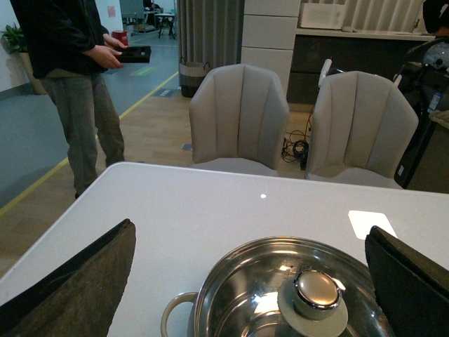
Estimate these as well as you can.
Question: Give a pixel on the lid knob, and its distance along the optical axis in mm.
Answer: (316, 293), 265 mm

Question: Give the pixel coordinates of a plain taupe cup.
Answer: This image doesn't seem to have a plain taupe cup in it.

Question: Find a pot. Give the pixel, then the depth in mm.
Answer: (231, 295), 361 mm

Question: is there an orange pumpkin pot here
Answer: No

